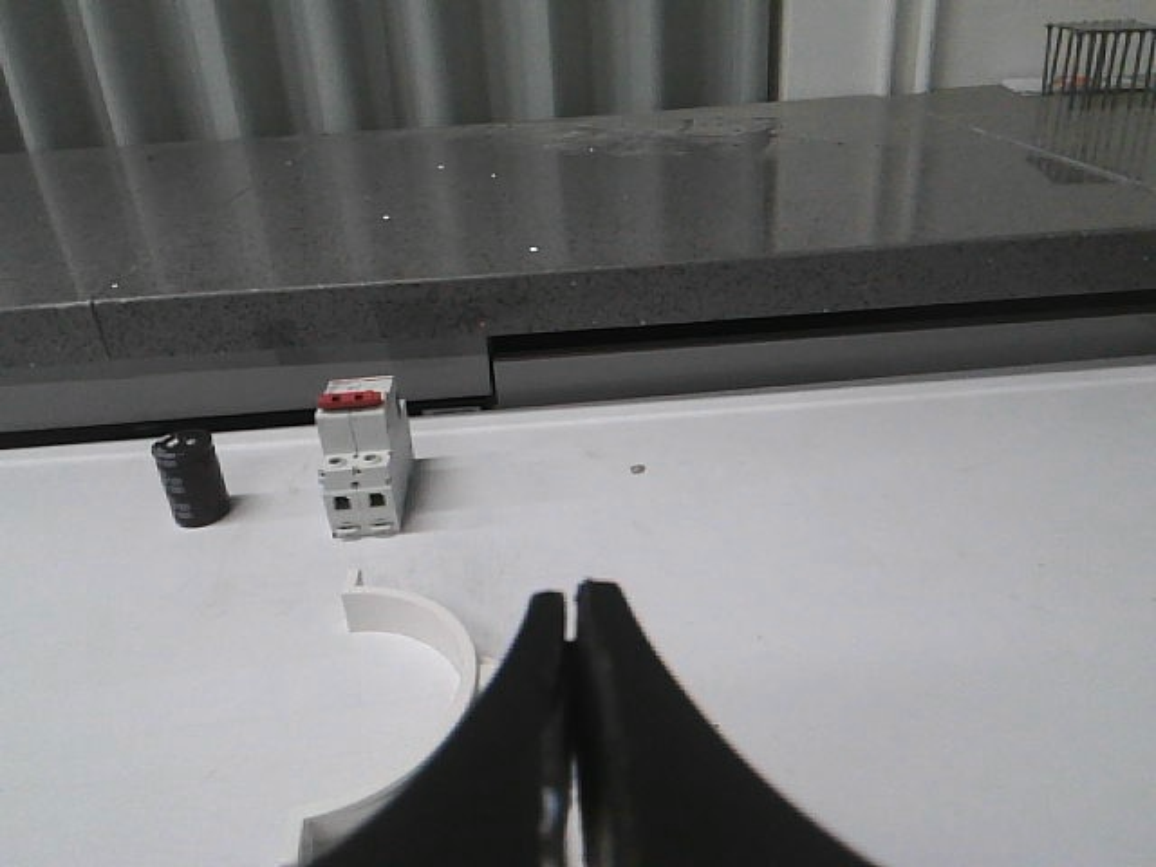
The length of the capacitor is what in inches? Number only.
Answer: 2.1
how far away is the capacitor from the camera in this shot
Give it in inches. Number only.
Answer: 18.6
